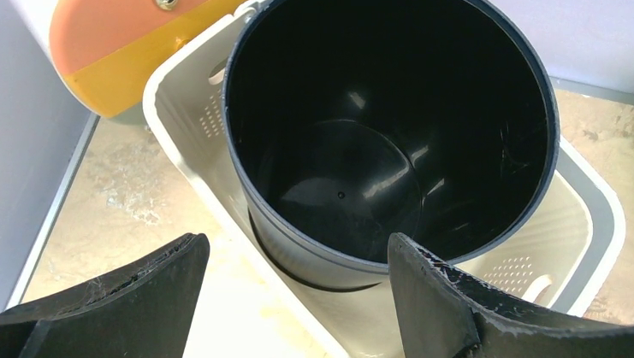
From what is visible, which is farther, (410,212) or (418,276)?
(410,212)

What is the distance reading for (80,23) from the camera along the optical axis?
0.293 metres

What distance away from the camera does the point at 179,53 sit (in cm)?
31.4

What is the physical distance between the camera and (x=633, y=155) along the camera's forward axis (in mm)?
549

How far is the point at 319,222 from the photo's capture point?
460mm

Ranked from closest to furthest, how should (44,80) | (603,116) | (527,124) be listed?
1. (527,124)
2. (44,80)
3. (603,116)

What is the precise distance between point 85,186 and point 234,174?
190mm

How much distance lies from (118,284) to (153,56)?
1.071 ft

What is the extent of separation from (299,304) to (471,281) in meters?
0.220

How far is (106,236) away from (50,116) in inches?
6.91

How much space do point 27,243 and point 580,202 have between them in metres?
0.615

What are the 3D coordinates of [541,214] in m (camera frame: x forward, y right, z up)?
(0.364, 0.223, -0.036)

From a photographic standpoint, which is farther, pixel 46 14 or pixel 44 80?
pixel 44 80

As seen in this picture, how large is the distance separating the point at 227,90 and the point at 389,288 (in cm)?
33.1

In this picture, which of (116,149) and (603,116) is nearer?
(116,149)

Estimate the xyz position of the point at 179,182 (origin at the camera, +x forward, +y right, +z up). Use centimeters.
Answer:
(47.8, -18.0, -0.5)

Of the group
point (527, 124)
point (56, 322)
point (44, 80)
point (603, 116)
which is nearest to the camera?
point (56, 322)

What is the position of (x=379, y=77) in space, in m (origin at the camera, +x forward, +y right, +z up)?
(0.401, 0.068, 0.110)

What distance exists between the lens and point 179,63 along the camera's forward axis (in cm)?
31.3

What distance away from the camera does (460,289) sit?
3.47 inches

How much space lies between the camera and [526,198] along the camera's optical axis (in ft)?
0.766

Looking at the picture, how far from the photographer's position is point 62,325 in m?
0.062

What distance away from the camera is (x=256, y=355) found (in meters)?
0.425
